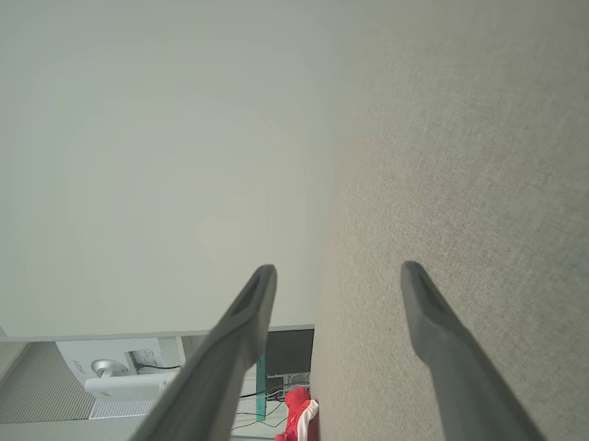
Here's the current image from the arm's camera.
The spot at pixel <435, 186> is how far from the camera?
0.175m
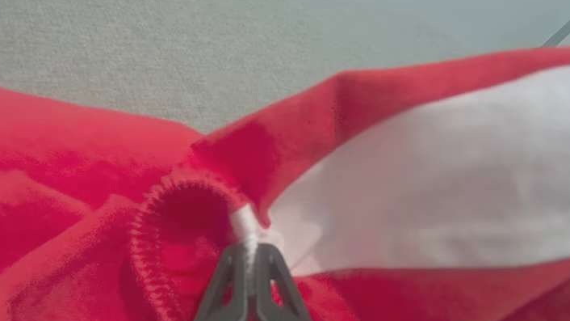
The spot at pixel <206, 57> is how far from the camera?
0.231m
